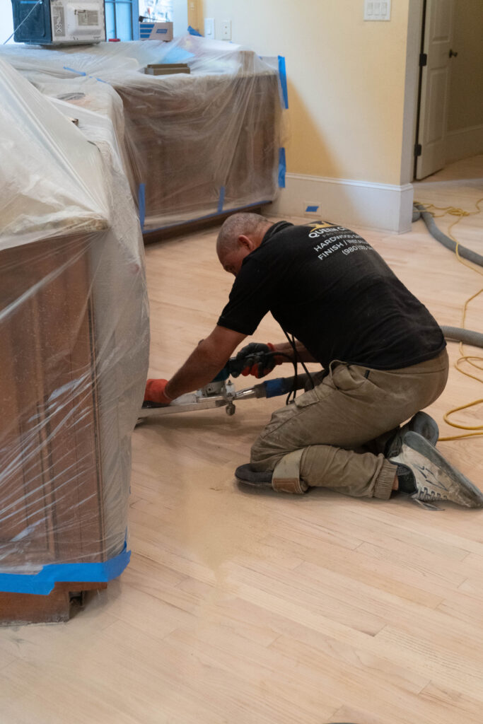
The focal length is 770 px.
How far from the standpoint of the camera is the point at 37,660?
1390mm

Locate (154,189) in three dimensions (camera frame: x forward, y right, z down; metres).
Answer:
(4.05, -0.46, -0.91)

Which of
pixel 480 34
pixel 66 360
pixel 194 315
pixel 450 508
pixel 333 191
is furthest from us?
pixel 480 34

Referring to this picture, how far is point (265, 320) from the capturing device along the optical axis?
3154mm

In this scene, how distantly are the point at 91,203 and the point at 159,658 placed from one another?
81 centimetres

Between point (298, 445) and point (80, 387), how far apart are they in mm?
722

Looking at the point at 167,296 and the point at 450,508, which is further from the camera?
the point at 167,296

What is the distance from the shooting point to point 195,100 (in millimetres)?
4086

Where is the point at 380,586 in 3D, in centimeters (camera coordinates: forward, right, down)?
(157, 28, 46)

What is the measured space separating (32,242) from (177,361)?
1.48 m

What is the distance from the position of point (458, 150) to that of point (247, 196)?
2.68m

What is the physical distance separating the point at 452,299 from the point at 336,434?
5.24 feet

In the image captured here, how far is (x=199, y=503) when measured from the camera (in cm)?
188

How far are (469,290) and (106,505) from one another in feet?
7.83

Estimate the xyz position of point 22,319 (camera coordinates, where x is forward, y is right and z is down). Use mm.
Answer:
(1303, -369, -72)

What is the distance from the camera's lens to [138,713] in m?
1.27

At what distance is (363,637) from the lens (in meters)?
1.43

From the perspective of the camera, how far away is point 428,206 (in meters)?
4.89

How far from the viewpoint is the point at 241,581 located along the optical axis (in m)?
1.59

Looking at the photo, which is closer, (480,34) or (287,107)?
(287,107)

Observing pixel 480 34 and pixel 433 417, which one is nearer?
pixel 433 417

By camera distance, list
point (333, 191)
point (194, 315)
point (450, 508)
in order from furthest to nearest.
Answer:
1. point (333, 191)
2. point (194, 315)
3. point (450, 508)

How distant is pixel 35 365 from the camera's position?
1338mm
